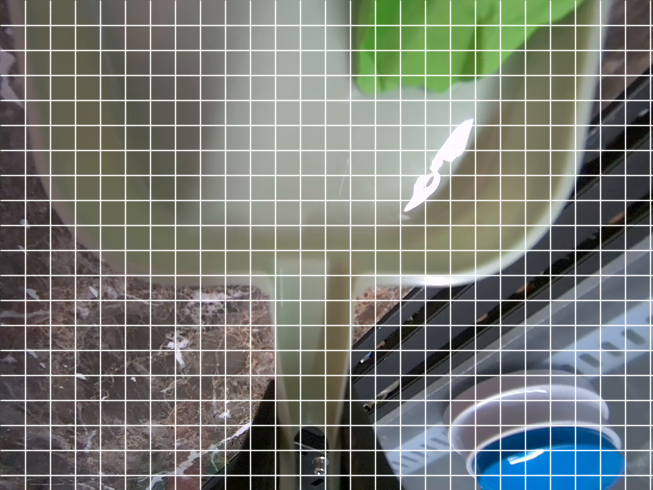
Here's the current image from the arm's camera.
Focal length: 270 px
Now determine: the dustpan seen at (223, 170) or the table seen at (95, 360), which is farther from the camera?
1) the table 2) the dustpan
1
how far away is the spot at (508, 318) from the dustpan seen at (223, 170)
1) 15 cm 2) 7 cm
1
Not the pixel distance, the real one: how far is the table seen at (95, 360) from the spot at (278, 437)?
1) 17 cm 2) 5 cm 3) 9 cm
1
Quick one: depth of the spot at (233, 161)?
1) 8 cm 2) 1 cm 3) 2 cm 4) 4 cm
1
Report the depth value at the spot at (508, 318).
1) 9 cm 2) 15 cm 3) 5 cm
2
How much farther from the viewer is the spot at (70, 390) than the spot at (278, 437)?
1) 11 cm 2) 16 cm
1
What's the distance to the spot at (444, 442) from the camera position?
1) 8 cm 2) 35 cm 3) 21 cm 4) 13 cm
3
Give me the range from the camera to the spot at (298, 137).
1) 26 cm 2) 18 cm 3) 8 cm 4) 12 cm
3
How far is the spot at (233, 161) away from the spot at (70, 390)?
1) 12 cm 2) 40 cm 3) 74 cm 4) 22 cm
4
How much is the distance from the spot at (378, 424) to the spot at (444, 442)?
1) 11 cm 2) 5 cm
2
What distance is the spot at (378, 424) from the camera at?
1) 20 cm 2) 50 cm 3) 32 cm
1
